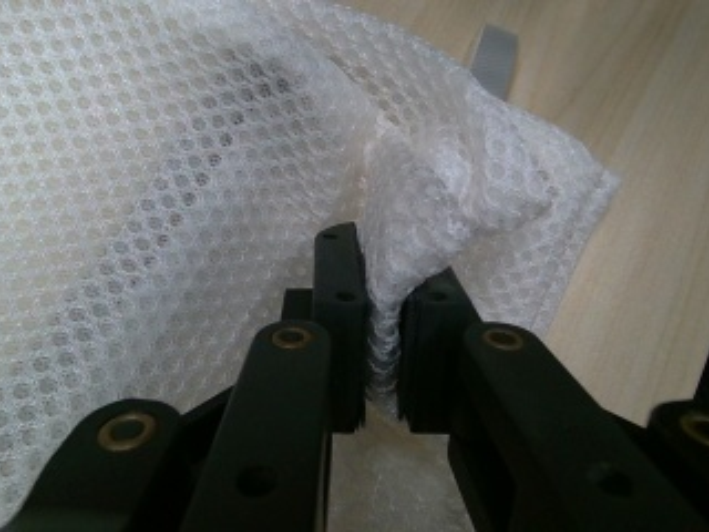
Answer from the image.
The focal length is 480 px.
Q1. What depth does the camera see point x=679, y=21 at? Answer in millimeters.
A1. 146 mm

Q2. What depth does the camera see point x=348, y=251 at? Answer in millimeters.
A2. 97 mm

Q3. What depth does the camera see point x=402, y=63 at? Answer in millimeters.
A3. 106 mm

Q4. What depth does the camera see point x=373, y=267 at? Answer in millimeters.
A4. 94 mm

Q5. What depth does the camera see point x=162, y=333 at? Answer in millimeters.
A5. 99 mm

Q6. What depth does the camera see point x=204, y=38 at? Answer in millimeters.
A6. 108 mm

Q7. In this picture, how far from the camera is point x=213, y=134? Answer in millimeters.
A7. 105 mm

Q8. What is the distance between point x=402, y=63 and point x=204, y=38, measured point to point? Answer in millimeters.
A8. 45 mm

